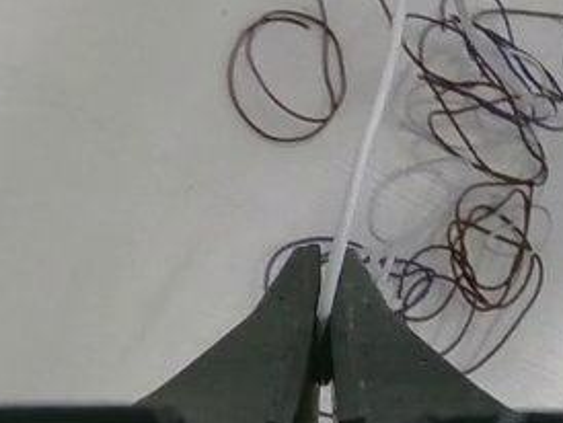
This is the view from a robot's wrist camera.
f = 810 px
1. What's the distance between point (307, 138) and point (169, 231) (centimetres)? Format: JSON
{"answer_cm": 8.4}
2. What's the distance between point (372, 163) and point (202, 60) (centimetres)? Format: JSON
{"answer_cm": 10.6}
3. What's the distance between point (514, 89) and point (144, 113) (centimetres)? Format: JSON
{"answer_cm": 19.5}
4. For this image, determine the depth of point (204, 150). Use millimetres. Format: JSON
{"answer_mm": 415}
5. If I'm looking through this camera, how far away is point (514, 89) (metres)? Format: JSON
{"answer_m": 0.419}
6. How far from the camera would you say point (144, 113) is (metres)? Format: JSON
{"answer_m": 0.420}
